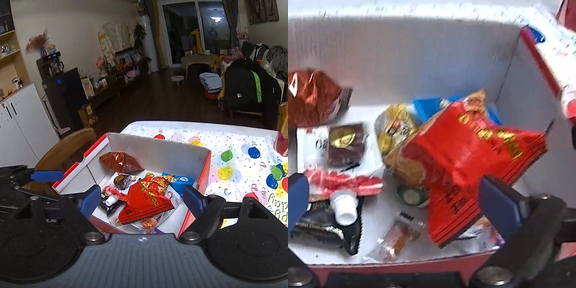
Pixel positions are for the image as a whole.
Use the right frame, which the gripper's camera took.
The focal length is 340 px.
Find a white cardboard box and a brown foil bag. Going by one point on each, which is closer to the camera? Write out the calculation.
White cardboard box: at (384, 49), depth ≈ 32.2 cm
Brown foil bag: at (295, 100), depth ≈ 28.4 cm
Depths: 28.4 < 32.2
Closer: brown foil bag
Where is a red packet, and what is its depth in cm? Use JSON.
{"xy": [466, 159], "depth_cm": 21.1}
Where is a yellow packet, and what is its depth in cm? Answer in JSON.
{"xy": [398, 127], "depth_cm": 30.4}
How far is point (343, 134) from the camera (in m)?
0.26
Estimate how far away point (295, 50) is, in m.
0.31
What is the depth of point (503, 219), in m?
0.11
